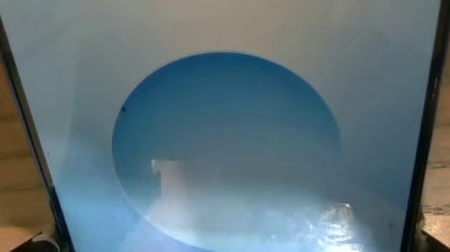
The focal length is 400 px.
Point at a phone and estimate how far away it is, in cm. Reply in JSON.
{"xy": [221, 21], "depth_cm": 6.6}
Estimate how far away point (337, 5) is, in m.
0.06
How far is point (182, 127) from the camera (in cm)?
7.4
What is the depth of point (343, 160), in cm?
7.7
